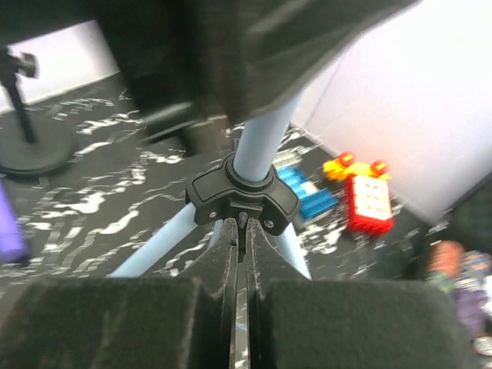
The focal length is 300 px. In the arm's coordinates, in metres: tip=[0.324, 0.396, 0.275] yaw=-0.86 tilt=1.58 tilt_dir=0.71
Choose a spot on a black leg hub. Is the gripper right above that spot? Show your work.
Black leg hub: pixel (219, 194)
Going straight down, the gripper lands at: (243, 227)
Gap right in the picture ≈ -0.013 m
Gap up in the picture ≈ 0.016 m
Picture right, in the arm's axes = (cos(yaw), sin(yaw)) = (cos(-0.86), sin(-0.86)) = (0.652, -0.758)
Picture up, in the arm's axes = (-sin(yaw), cos(yaw)) = (0.758, 0.652)
Move = gap right × picture right + gap up × picture up = -0.013 × (0.652, -0.758) + 0.016 × (0.758, 0.652) = (0.004, 0.020) m
Goal = tip + move = (0.324, 0.396) + (0.004, 0.020) = (0.328, 0.416) m
Distance to move = √(0.004² + 0.020²) = 0.02040 m
Lined up (within 0.02 m)? 0.02040 ≥ 0.02, so no
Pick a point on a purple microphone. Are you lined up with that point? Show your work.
Purple microphone: pixel (14, 249)
Going straight down, the gripper lands at: (243, 227)
Gap right in the picture ≈ -0.218 m
Gap up in the picture ≈ 0.086 m, after correcting for the viewing angle (in raw pixels, the point is below the landing spot)
Picture right, in the arm's axes = (cos(yaw), sin(yaw)) = (cos(-0.86), sin(-0.86)) = (0.652, -0.758)
Picture up, in the arm's axes = (-sin(yaw), cos(yaw)) = (0.758, 0.652)
Move = gap right × picture right + gap up × picture up = -0.218 × (0.652, -0.758) + 0.086 × (0.758, 0.652) = (-0.077, 0.221) m
Goal = tip + move = (0.324, 0.396) + (-0.077, 0.221) = (0.247, 0.617) m
Distance to move = √((-0.077)² + 0.221²) = 0.234 m
Lined up (within 0.02 m)? 0.234 ≥ 0.02, so no
